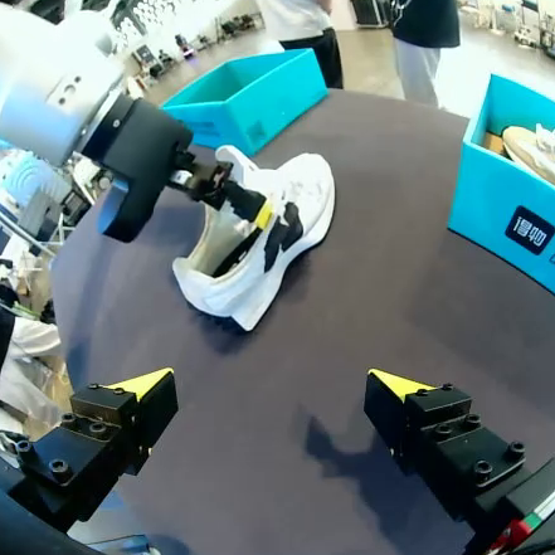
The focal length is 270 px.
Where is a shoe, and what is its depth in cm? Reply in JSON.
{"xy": [230, 277], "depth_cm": 28.4}
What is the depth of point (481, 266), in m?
0.259
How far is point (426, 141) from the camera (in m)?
0.383
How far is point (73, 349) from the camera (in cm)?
46.9
